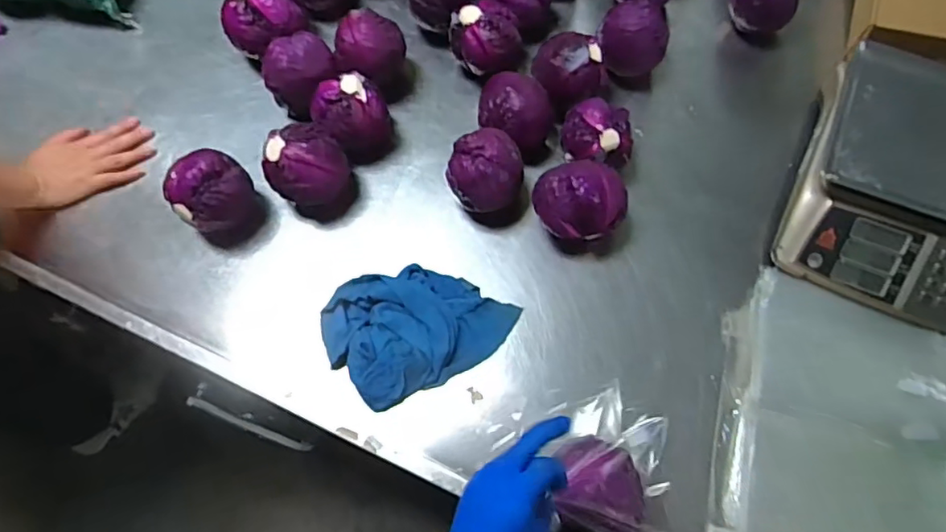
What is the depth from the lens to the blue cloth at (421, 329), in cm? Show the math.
Edge pixels: (351, 382), (517, 306)
Actual span parallel to the image plane ≈ 22.6 cm
Span in the image = sqrt((517 - 351)^2 + (382 - 306)^2) = 183 px
Focal length ≈ 580 px
Depth = focal length * actual span / span in the image = 580 * 22.6 / 183 = 71.6 cm
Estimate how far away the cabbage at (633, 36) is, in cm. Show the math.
Edge pixels: (633, 0), (633, 83)
Actual span parallel to the image plane ≈ 11.4 cm
Span in the image = 83 - 0 = 83 px
Depth = focal length * actual span / span in the image = 580 * 11.4 / 83 = 79.7 cm
